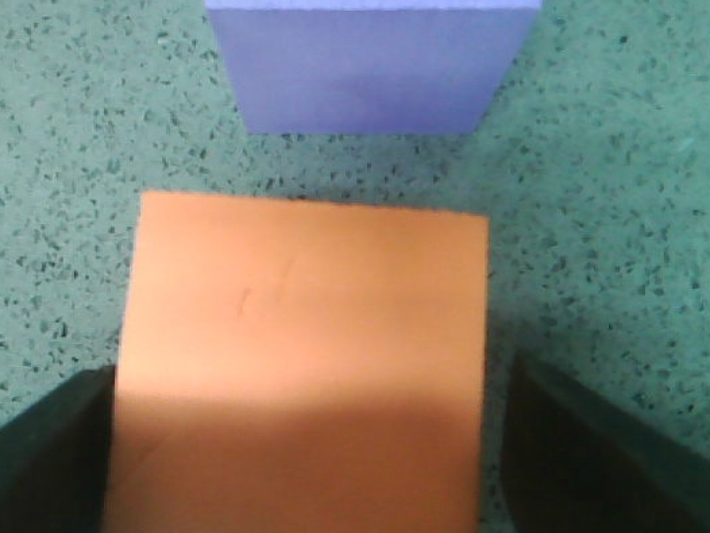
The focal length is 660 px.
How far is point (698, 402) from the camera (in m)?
0.16
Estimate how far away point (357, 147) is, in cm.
17.8
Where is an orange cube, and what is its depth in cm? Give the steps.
Pixel: (301, 408)
Edge pixels: (116, 384), (480, 412)
Size in the image = √((480 - 116)² + (412 - 384)²) = 365 px
True size ≈ 5.9 cm
Distance from the camera = focal length × true size / size in the image = 660 × 5.9 / 365 = 10.7 cm
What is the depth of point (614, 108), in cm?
17.8
